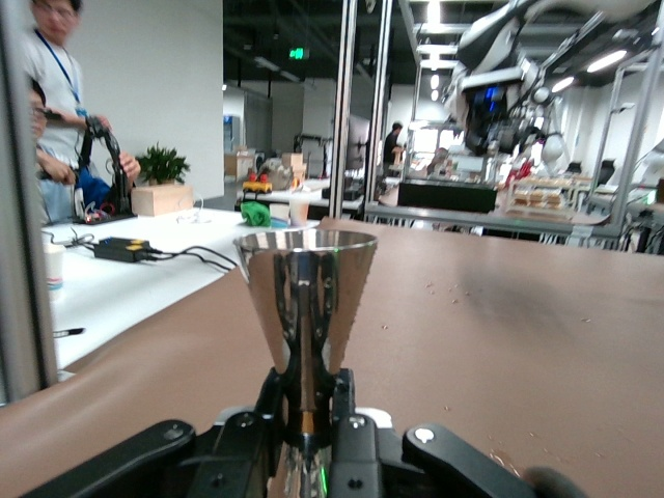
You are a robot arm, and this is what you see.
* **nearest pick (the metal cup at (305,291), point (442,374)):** The metal cup at (305,291).
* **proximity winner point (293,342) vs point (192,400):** Point (293,342).
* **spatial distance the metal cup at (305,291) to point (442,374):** 17.2 inches.
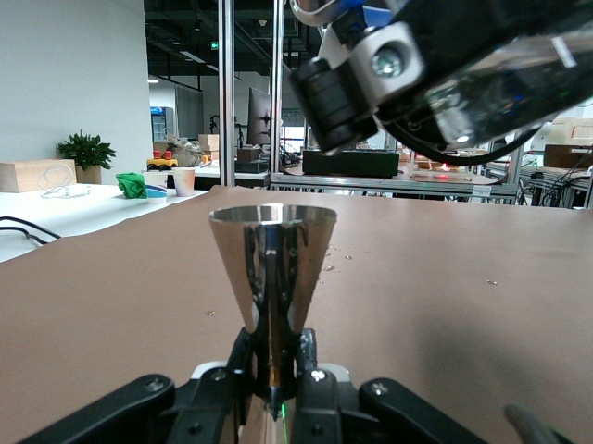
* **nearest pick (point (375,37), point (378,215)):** Point (375,37).
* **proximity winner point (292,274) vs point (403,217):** Point (292,274).
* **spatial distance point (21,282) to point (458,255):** 24.8 inches.
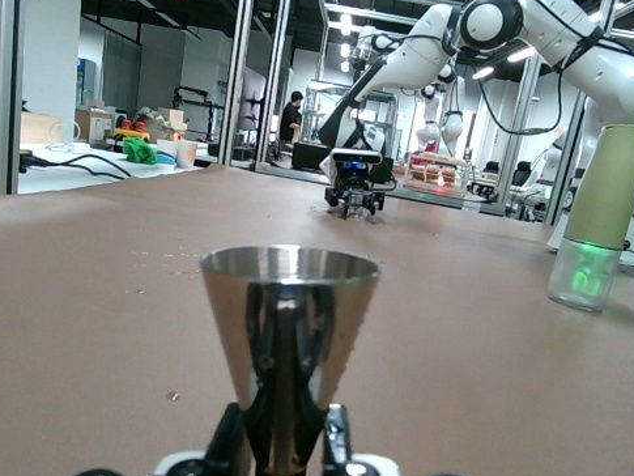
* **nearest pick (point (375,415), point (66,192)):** Point (375,415).
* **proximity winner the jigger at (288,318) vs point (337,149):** The jigger at (288,318).
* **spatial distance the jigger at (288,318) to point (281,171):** 88.0 inches.
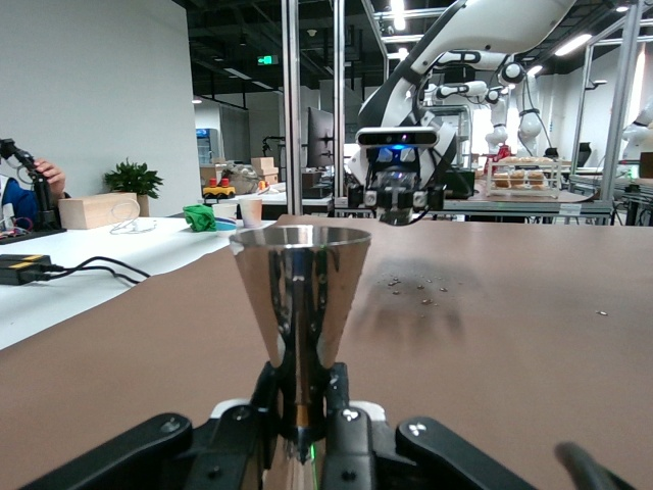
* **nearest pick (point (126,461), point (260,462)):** Point (126,461).
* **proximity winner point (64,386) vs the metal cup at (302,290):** The metal cup at (302,290).
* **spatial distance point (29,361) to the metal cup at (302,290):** 17.0 inches.
